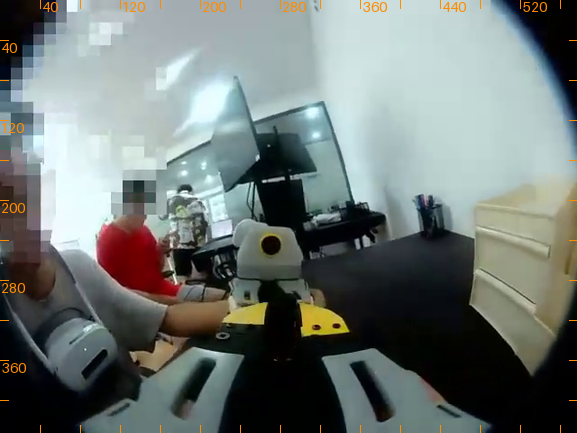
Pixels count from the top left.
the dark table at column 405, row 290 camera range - 11.0 inches
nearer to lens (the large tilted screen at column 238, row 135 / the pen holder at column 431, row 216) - the pen holder
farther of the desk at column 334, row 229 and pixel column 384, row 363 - the desk at column 334, row 229
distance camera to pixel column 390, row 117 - 26.8 inches
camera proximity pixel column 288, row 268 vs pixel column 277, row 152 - pixel column 288, row 268
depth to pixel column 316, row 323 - 3.1 inches
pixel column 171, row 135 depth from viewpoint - 89.3 inches
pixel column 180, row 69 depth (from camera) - 50.6 inches
